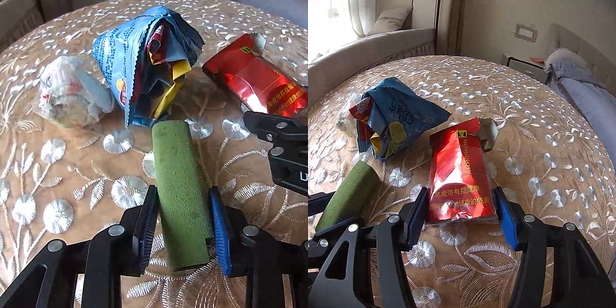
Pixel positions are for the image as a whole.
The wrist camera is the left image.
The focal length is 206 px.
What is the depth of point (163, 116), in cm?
15.4
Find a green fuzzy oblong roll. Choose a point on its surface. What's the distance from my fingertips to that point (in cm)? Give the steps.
Where the fingertips would meet: at (181, 196), depth: about 13.1 cm
Green fuzzy oblong roll: at (181, 191), depth: about 10.4 cm
Forward = object depth - fingertip depth = 10.4 - 13.1 = -2.7 cm
Right of the fingertips: about 0.0 cm
Down from the fingertips: about -1.0 cm
Straight-line distance = sqrt(forward^2 + right^2 + down^2) = sqrt((-2.7)^2 + 0.0^2 + (-1.0)^2) = 2.9 cm
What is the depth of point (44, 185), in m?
0.13
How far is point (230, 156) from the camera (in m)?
0.15
